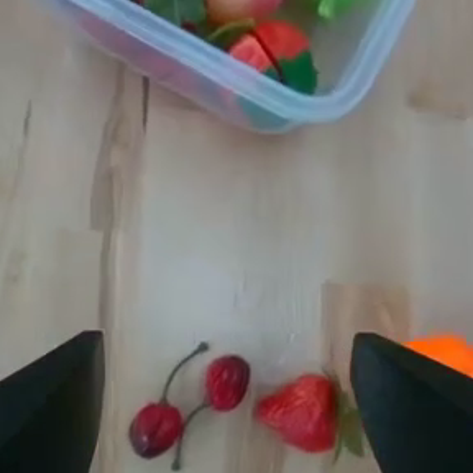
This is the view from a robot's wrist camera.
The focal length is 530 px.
Operator: From this photo, how wide is the strawberry seen at (303, 413)?
(a) 2 centimeters (b) 8 centimeters (c) 4 centimeters
Robot: (c)
